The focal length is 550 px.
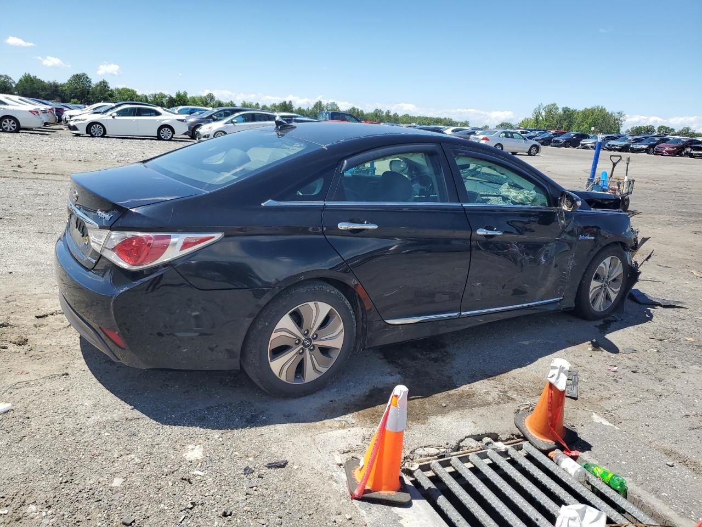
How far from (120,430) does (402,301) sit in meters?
1.94

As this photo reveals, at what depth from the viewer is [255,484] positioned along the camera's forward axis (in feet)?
9.02

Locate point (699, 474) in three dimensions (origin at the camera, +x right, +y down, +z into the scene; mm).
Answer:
(2049, 1236, 3209)

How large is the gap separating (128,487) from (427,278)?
7.46 feet

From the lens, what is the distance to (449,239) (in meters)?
3.96

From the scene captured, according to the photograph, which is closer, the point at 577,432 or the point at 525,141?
the point at 577,432

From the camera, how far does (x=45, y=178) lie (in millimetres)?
10891

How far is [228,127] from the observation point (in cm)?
2612

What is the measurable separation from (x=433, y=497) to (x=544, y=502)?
591 millimetres

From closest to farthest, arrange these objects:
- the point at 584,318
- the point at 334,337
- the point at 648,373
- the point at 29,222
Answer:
the point at 334,337 → the point at 648,373 → the point at 584,318 → the point at 29,222

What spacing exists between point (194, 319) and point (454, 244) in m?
1.93

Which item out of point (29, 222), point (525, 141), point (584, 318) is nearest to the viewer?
point (584, 318)

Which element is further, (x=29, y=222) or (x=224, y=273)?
(x=29, y=222)

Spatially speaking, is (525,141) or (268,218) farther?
(525,141)

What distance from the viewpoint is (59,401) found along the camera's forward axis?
10.7ft

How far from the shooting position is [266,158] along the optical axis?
11.9ft

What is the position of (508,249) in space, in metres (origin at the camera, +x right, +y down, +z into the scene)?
(1.24, -0.11, 4.31)

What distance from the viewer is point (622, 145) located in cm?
4903

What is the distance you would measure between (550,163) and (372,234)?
2644 cm

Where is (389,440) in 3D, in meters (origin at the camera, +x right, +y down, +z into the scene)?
(0.18, 0.86, 2.65)

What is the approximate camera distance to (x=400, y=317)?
3852mm

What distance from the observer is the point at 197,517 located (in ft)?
8.16

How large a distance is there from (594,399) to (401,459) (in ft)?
6.27
